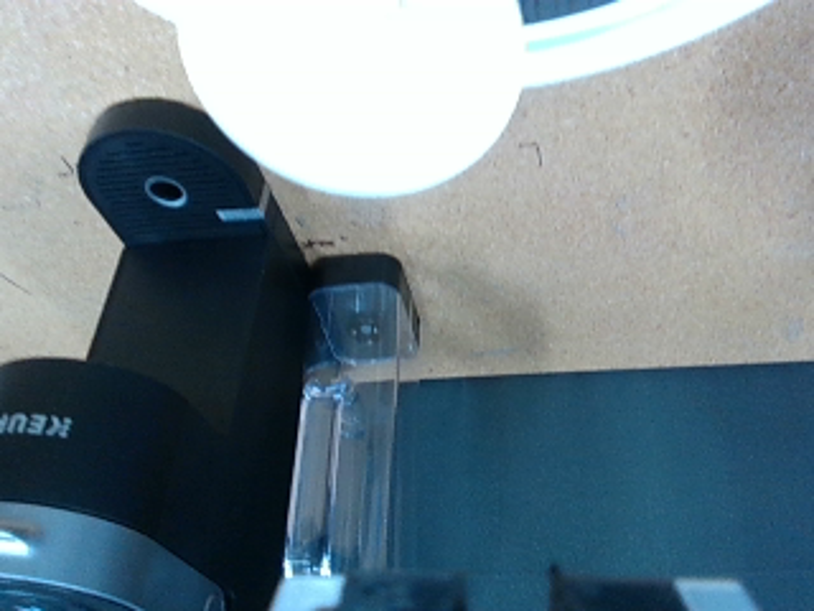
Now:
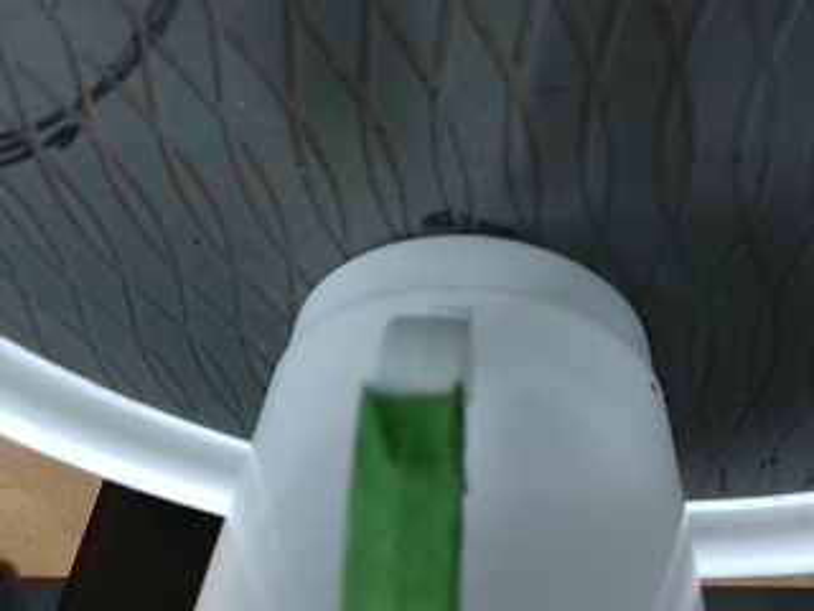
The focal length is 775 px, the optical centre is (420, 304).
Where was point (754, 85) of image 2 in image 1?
out of view
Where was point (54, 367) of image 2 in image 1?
out of view
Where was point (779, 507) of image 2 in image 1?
[606, 24]
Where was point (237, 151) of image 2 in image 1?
out of view
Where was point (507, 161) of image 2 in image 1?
out of view
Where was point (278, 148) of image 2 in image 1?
out of view
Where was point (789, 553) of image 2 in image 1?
[612, 54]
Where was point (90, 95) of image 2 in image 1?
out of view
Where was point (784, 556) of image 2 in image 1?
[609, 57]
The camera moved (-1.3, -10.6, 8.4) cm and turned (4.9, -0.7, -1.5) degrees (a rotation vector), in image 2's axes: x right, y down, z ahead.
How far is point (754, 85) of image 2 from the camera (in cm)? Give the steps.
In image 1: out of view, so can't triangulate
Depth by eye ≈ 9.5 cm
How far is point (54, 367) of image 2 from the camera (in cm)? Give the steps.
In image 1: out of view, so can't triangulate
Depth by eye ≈ 15.4 cm
